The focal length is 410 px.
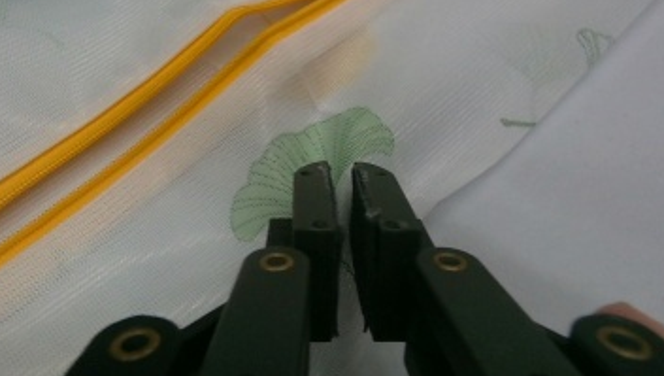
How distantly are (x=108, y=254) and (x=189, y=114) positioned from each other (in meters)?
0.040

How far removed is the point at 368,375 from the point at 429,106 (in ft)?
0.244

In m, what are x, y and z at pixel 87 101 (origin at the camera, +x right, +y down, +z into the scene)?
(-0.062, -0.022, 0.101)

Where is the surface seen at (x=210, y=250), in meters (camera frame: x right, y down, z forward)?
(-0.029, 0.015, 0.097)

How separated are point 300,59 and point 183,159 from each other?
0.049 m

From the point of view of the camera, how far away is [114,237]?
94 mm

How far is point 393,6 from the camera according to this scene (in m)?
0.150

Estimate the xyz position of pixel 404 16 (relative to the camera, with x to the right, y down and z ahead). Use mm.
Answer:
(26, -62, 148)

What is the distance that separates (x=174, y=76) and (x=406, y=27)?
0.081 metres

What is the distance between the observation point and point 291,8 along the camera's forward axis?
13.9cm

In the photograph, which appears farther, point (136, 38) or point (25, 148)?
point (136, 38)

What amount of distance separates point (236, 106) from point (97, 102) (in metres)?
0.035

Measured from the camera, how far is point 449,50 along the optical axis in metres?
0.137

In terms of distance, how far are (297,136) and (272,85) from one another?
0.017 metres

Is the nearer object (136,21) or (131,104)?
(131,104)

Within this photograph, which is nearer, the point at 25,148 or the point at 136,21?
the point at 25,148

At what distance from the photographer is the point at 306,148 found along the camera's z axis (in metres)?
0.112

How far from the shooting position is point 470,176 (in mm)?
108

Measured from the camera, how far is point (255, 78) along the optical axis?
11.5 centimetres

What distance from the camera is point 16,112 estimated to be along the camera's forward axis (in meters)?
0.100

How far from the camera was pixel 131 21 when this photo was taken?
129 millimetres
